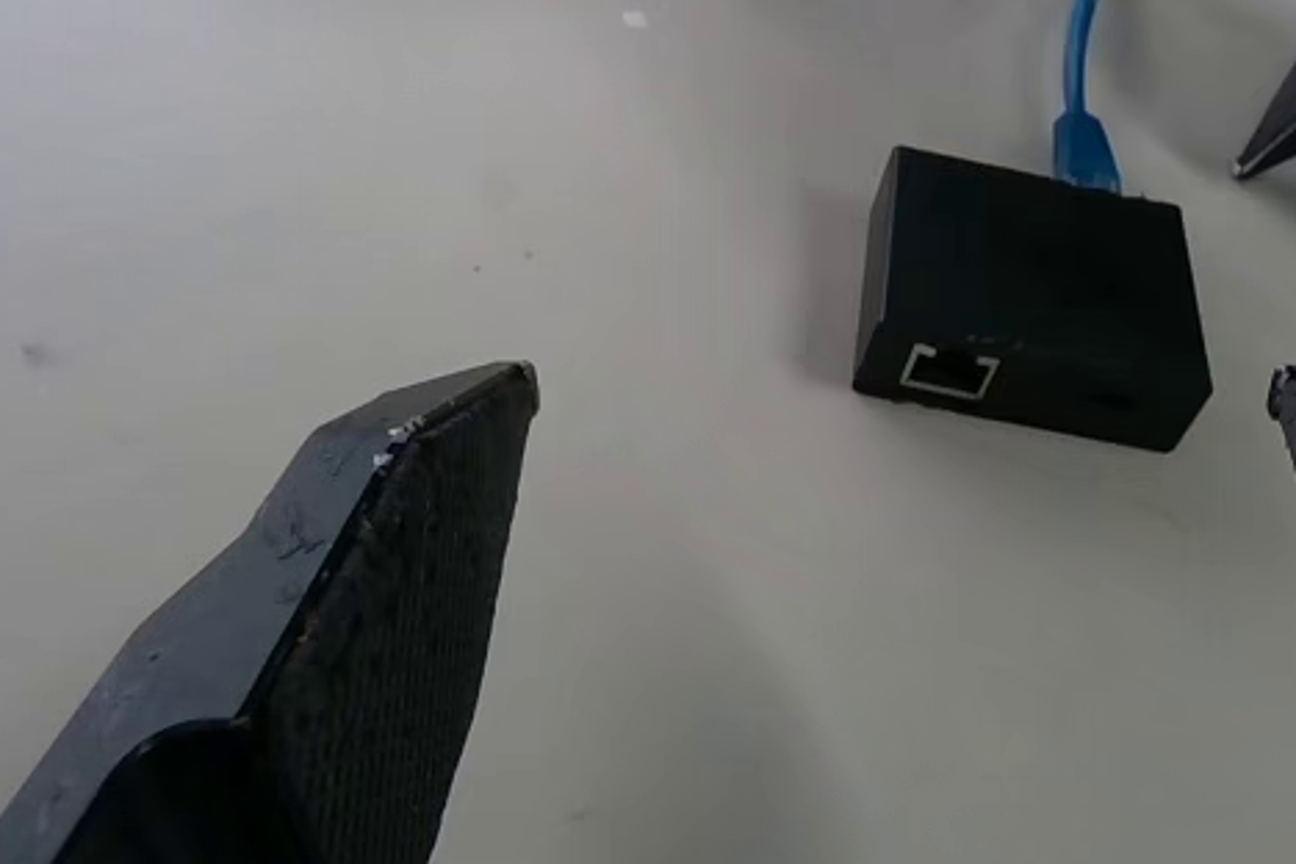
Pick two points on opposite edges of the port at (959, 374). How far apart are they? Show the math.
True span ~ 1.4 cm
Edges: (906, 364), (991, 381)
Span in the image = sqrt((991 - 906)**2 + (381 - 364)**2) = 87 px
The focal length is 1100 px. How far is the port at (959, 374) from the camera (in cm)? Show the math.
Distance from the camera = focal length * true span / span in the image = 1100 * 1.4 / 87 = 17.7 cm
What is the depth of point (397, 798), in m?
0.070
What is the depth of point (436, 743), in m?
0.077
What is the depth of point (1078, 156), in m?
0.223
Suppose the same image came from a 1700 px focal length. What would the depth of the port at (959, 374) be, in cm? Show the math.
Distance from the camera = focal length * true span / span in the image = 1700 * 1.4 / 87 = 27.4 cm
